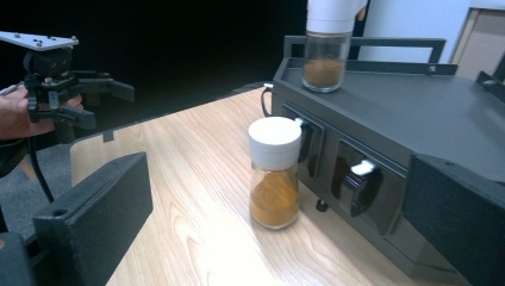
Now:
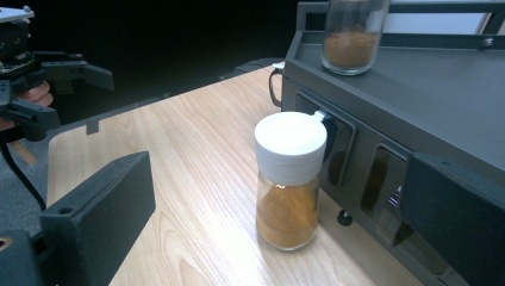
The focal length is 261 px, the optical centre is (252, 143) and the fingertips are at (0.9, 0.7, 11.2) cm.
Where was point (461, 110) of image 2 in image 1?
[407, 117]
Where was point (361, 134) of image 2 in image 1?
[328, 133]
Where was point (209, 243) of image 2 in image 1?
[211, 225]
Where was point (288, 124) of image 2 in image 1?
[274, 124]
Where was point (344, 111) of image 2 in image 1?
[317, 117]
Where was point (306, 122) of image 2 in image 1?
[288, 123]
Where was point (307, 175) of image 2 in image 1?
[289, 161]
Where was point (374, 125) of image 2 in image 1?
[338, 127]
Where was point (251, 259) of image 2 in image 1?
[246, 236]
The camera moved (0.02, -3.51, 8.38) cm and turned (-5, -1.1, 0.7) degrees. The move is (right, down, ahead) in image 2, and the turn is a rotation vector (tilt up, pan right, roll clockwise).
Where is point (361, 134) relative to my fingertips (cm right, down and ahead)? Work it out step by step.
Same point in image 1: (328, 133)
Lens distortion: small
Without the rotation = (328, 133) rotated by (5, 1.1, -0.7) degrees = (334, 109)
Disparity in x = 334 - 361 = -27 px
Pixels from centre = 334 - 252 = 82 px
Depth = (focal length * move right - pixels from centre * move ahead) / disparity = (261 * 0.02 - 82 * 8.38) / (-27) = (5.22 - 687.16) / (-27) = -681.94 / (-27) = 25.3 cm
Right of the camera = (x - centre x) * depth / focal length = (361 - 252) * 25.3 / 261 = 10.6 cm
Down from the camera = (y - centre y) * depth / focal length = (134 - 143) * 25.3 / 261 = -0.9 cm
Offset = (right, down, depth) - fingertips = (10.6, -0.9, 25.3) - (0.9, 0.7, 11.2) = (9.7, -1.6, 14.1) cm
Is that point where the fingertips would close? no
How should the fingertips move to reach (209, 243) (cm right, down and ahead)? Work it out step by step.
Same point in image 1: (211, 225)
Lens distortion: small
Without the rotation = (211, 225) rotated by (5, 1.1, -0.7) degrees = (218, 201)
Disparity in y = 201 - 243 = -42 px
Pixels from centre = 201 - 143 = 58 px
Depth = (focal length * move down - pixels from centre * move ahead) / disparity = (261 * (-3.51) - 58 * 8.38) / (-42) = (-916.11 - 486.04) / (-42) = -1402.15 / (-42) = 33.4 cm
Right of the camera = (x - centre x) * depth / focal length = (209 - 252) * 33.4 / 261 = -5.5 cm
Down from the camera = (y - centre y) * depth / focal length = (243 - 143) * 33.4 / 261 = 12.8 cm
Offset = (right, down, depth) - fingertips = (-5.5, 12.8, 33.4) - (0.9, 0.7, 11.2) = (-6.4, 12.1, 22.2) cm
Is that point where the fingertips would close? no
